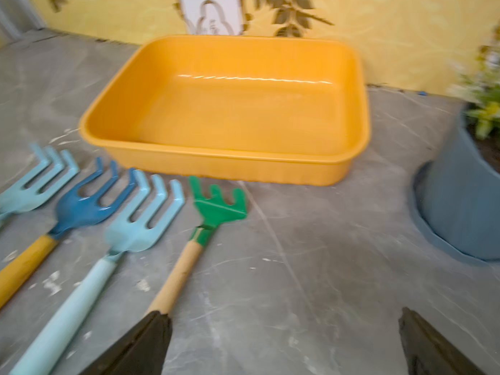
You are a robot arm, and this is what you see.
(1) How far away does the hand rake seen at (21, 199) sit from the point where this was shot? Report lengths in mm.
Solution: 329 millimeters.
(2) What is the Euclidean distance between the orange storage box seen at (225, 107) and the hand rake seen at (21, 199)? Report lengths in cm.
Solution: 31.2 centimeters.
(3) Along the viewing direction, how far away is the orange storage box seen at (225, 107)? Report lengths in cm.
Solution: 42.9 centimeters.
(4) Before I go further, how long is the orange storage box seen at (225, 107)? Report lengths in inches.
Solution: 14.6 inches.
